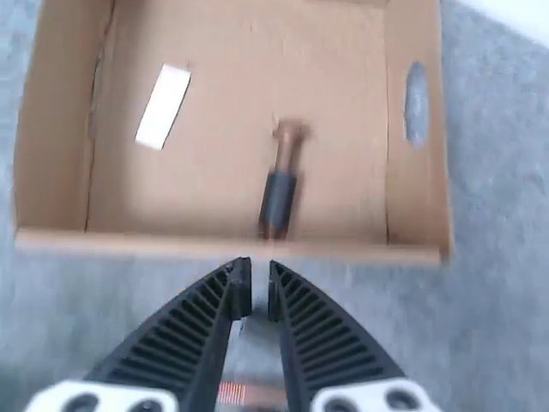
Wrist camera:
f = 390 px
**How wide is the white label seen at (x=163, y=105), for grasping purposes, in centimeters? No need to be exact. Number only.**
2

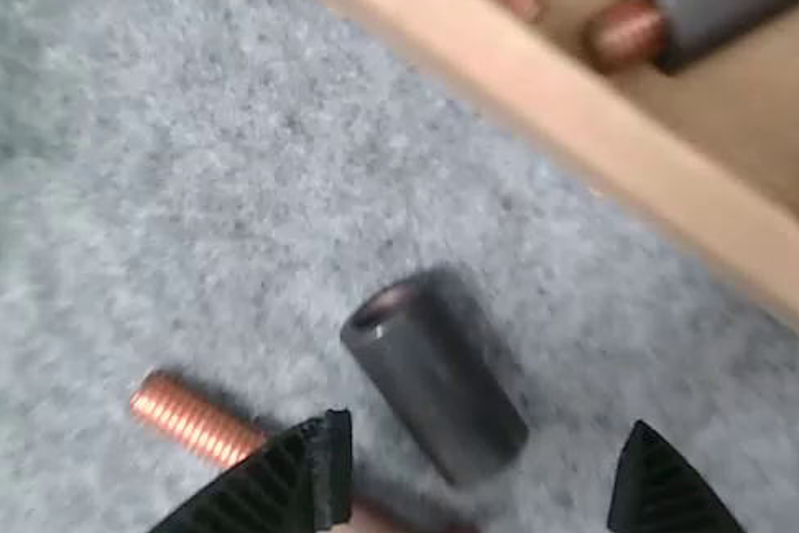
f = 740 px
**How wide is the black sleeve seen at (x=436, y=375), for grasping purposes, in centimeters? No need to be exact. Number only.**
2

